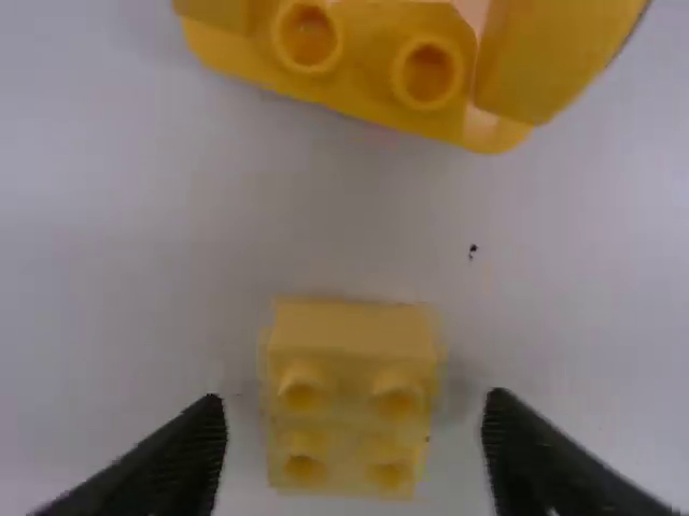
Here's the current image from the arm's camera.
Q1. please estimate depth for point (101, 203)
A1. 85 millimeters.

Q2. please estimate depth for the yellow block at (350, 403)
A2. 78 millimeters.

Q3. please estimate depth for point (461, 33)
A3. 55 millimeters.

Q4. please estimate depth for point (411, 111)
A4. 61 millimeters.

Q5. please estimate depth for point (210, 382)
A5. 101 millimeters.

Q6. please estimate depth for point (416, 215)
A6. 85 millimeters.

